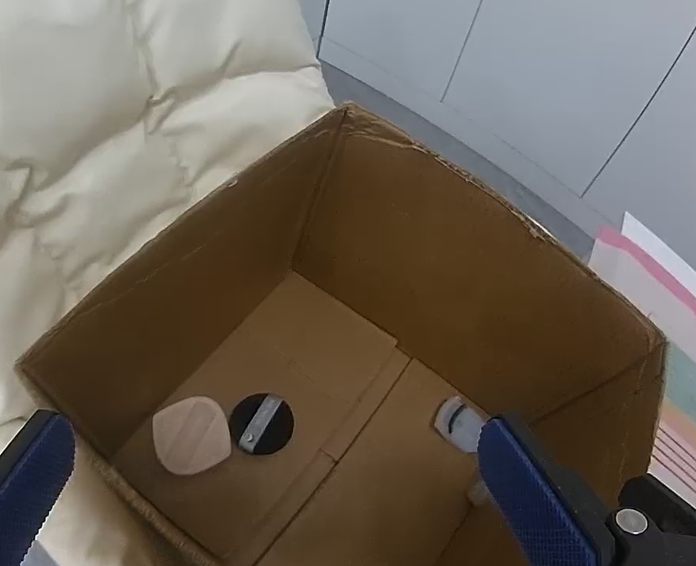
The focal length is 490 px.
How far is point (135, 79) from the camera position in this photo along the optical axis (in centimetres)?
35.3

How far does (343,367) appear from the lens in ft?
1.460

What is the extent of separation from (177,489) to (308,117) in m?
0.362

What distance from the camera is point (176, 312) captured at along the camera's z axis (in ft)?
0.985

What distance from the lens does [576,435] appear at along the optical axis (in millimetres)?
339

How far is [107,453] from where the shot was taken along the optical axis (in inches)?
13.22

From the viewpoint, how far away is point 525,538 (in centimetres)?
8.7

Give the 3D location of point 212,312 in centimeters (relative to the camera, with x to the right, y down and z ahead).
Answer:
(-10.3, 2.3, 36.0)

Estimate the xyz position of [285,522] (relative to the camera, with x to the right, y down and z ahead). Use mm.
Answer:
(-46, 197, 362)

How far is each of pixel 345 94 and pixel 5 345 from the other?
1.245 meters

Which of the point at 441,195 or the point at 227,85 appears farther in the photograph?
the point at 227,85

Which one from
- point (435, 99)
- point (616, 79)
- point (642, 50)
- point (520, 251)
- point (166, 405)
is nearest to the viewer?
point (520, 251)

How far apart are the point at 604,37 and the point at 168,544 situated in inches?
46.70

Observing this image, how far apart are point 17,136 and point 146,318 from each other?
17.4cm

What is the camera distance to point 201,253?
281 mm

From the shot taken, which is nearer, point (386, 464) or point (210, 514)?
point (210, 514)

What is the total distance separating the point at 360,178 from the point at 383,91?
1130 millimetres

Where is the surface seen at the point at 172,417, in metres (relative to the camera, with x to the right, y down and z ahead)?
(-0.141, 0.111, 0.367)

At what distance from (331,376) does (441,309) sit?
117 millimetres

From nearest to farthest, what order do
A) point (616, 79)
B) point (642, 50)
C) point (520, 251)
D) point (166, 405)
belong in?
point (520, 251)
point (166, 405)
point (642, 50)
point (616, 79)

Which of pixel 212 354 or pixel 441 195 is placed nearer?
pixel 441 195

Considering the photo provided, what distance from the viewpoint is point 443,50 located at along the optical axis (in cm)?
116.3

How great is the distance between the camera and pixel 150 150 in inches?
15.89
